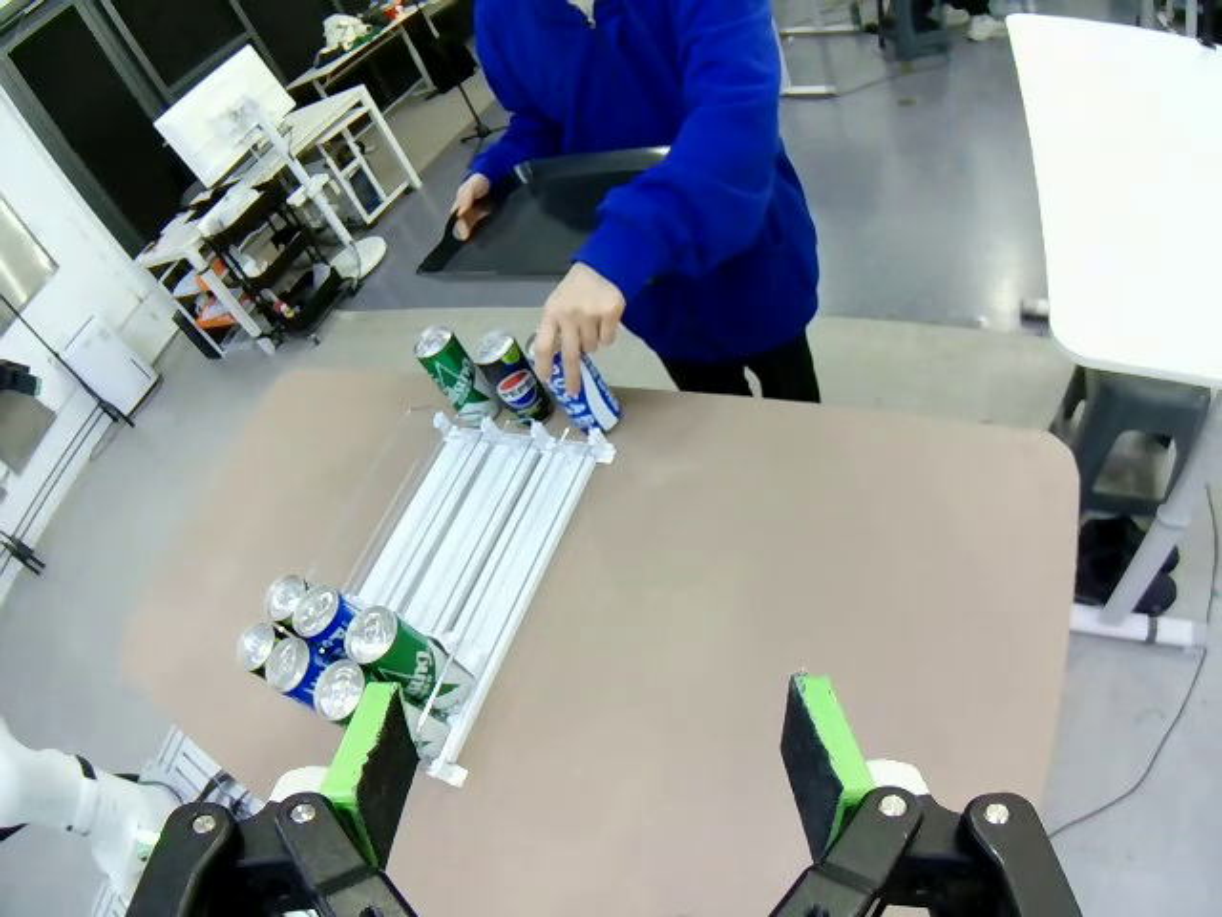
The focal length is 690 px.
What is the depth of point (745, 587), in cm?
59.8
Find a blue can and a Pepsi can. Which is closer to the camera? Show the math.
Blue can: pixel (325, 612), depth ≈ 55.5 cm
Pepsi can: pixel (503, 363), depth ≈ 73.1 cm
Comparison: 55.5 < 73.1
Closer: blue can
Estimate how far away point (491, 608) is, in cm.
67.1
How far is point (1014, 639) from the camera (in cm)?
48.1
